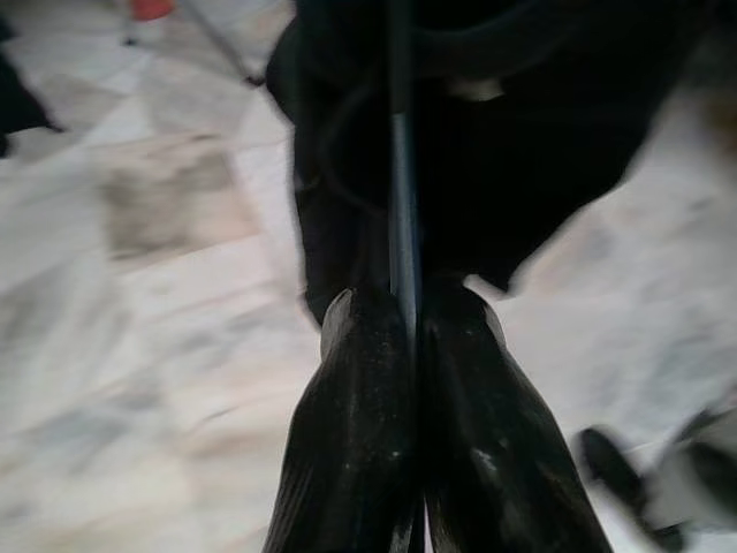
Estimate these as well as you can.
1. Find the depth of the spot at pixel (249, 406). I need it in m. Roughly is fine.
0.79 meters
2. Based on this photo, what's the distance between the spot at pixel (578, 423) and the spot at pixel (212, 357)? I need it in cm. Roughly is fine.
63 centimeters
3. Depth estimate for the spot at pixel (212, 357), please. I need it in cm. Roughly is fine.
82 centimeters
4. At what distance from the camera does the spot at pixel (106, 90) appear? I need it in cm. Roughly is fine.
108 centimeters
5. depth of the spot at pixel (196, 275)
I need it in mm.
871 millimeters
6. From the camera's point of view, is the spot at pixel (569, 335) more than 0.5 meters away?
yep
